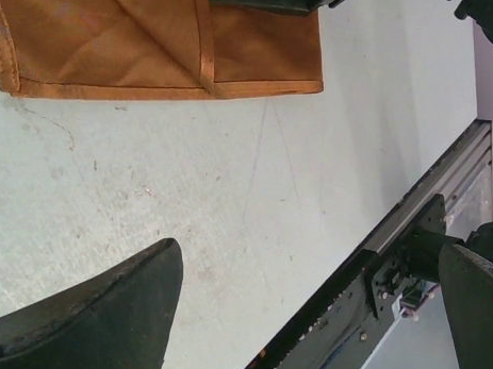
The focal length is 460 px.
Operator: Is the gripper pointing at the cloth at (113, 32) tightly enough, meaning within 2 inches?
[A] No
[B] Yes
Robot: [A] No
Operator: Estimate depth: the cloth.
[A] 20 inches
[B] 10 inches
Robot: [B] 10 inches
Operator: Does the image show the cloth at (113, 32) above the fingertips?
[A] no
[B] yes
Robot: [B] yes
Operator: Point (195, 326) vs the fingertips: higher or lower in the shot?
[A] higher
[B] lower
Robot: [B] lower
